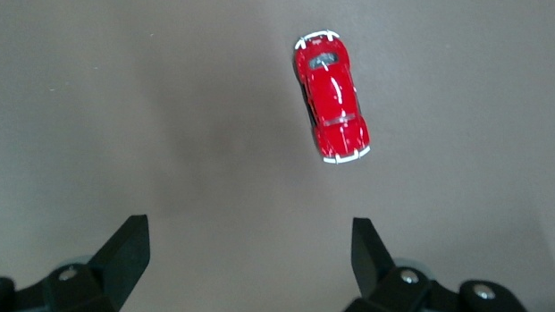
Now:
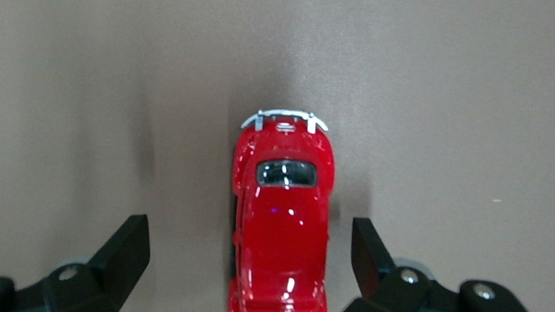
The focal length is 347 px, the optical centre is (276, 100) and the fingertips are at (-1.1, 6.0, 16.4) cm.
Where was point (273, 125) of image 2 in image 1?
[310, 42]
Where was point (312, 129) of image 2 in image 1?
[330, 38]
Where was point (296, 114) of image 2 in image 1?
[320, 34]
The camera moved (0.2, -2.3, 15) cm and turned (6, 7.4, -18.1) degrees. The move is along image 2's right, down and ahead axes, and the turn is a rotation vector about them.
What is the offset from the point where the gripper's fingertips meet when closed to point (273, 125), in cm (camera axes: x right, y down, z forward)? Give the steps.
In image 1: (310, 42)
Lens distortion: small
Without the rotation = (310, 42) rotated by (-6, -7.4, 18.1) degrees = (276, 85)
Parallax in y = 85 - 125 = -40 px
Pixels from centre = 85 - 100 = -15 px
Depth = (focal length · move down - pixels from centre · move ahead) / parallax = (347 · (-2.3) - (-15) · 15) / (-40) = (-798.1 - (-225)) / (-40) = -573.1 / (-40) = 14.3 cm
Right of the camera = (x - centre x) · depth / focal length = (273 - 276) · 14.3 / 347 = -0.1 cm
Down from the camera = (y - centre y) · depth / focal length = (125 - 100) · 14.3 / 347 = 1.0 cm
From the fingertips = (right, down, depth) - fingertips = (-0.1, 1.0, 14.3) - (-1.1, 6.0, 16.4) = (1.0, -5.0, -2.1) cm
Between the fingers? no
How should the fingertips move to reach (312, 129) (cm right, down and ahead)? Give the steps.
In image 1: (330, 38)
Lens distortion: small
Without the rotation = (330, 38) rotated by (-6, -7.4, 18.1) degrees = (296, 87)
Parallax in y = 87 - 129 = -42 px
Pixels from centre = 87 - 100 = -13 px
Depth = (focal length · move down - pixels from centre · move ahead) / parallax = (347 · (-2.3) - (-13) · 15) / (-42) = (-798.1 - (-195)) / (-42) = -603.1 / (-42) = 14.4 cm
Right of the camera = (x - centre x) · depth / focal length = (312 - 276) · 14.4 / 347 = 1.5 cm
Down from the camera = (y - centre y) · depth / focal length = (129 - 100) · 14.4 / 347 = 1.2 cm
From the fingertips = (right, down, depth) - fingertips = (1.5, 1.2, 14.4) - (-1.1, 6.0, 16.4) = (2.6, -4.8, -2.0) cm
Between the fingers? no
